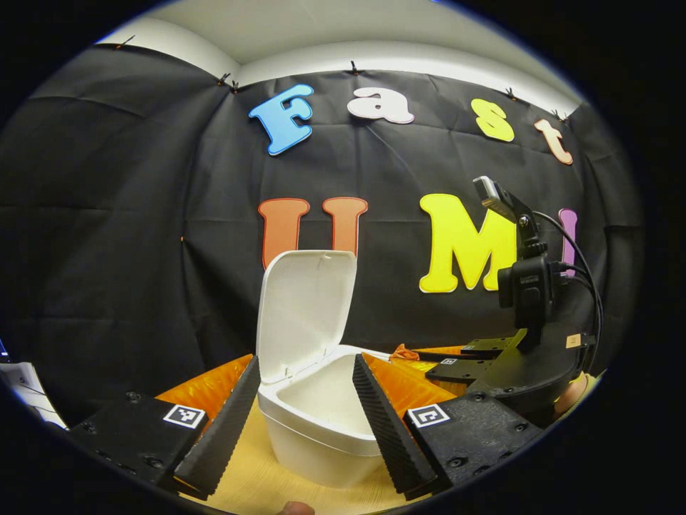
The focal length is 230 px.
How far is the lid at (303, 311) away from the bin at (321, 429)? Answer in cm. 15.8
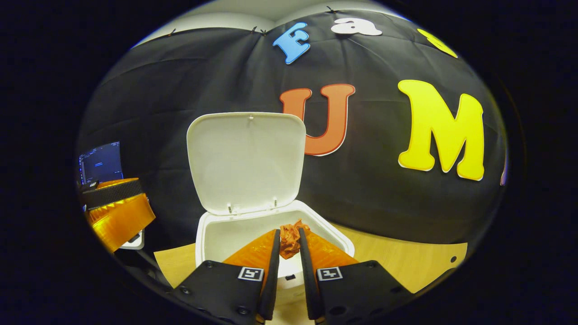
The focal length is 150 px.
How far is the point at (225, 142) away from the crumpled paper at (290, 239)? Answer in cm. 17.0
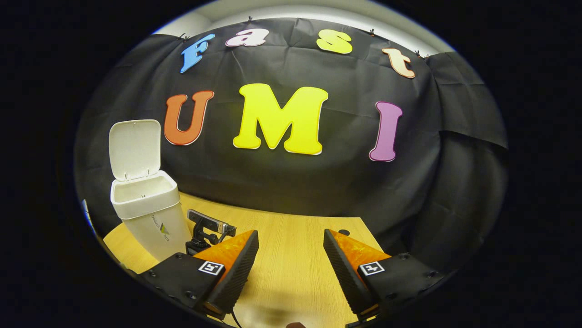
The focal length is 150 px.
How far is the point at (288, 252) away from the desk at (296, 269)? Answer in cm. 8.7
